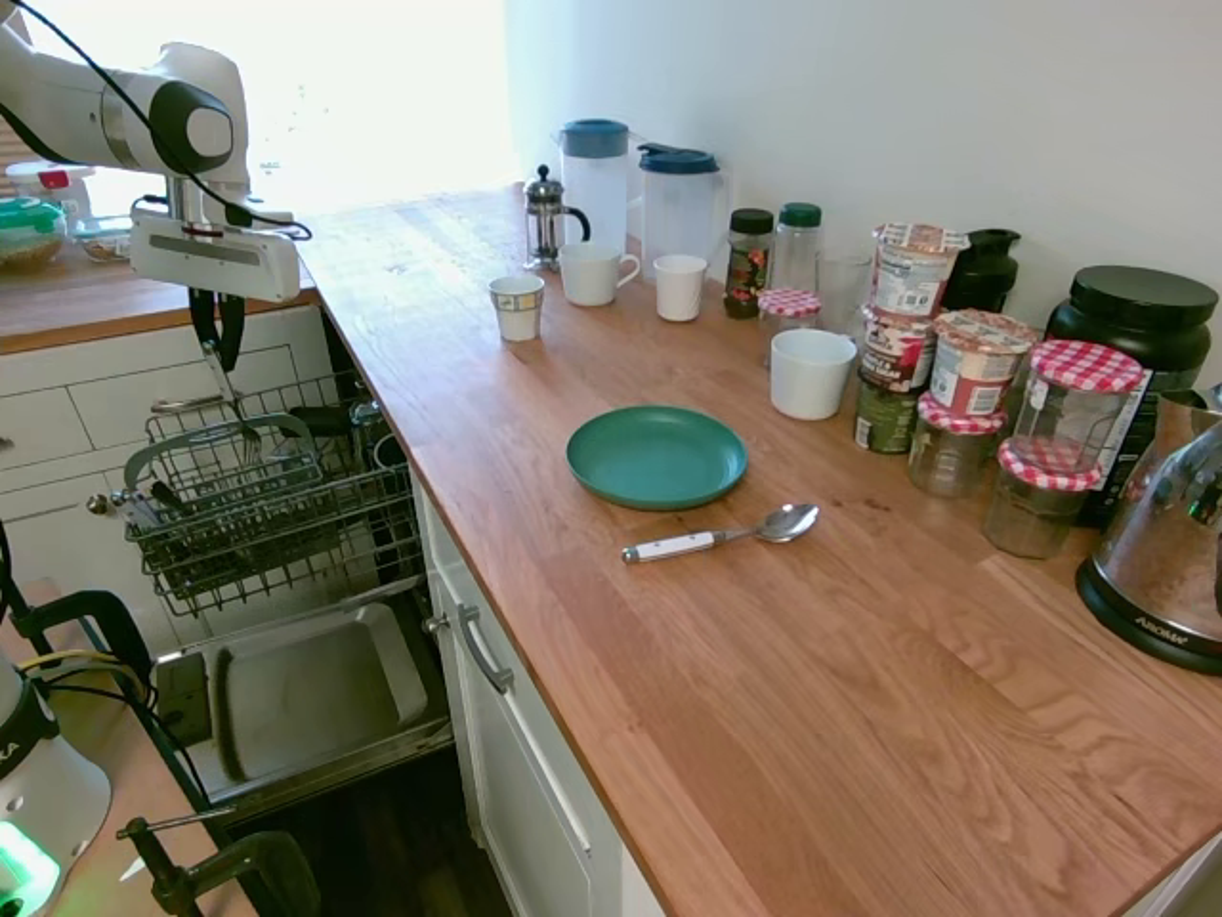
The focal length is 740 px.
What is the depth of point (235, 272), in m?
0.85
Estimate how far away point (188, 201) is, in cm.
80.7
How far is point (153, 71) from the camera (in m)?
0.72
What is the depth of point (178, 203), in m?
0.81
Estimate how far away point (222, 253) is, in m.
0.85
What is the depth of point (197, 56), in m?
0.76
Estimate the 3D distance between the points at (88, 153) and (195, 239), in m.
0.14
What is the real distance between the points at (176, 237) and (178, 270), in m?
0.04
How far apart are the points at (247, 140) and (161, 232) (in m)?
0.15
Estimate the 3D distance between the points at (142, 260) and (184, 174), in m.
0.19
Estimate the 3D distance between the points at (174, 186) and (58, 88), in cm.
12.9
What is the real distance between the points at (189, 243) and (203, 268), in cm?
3.1
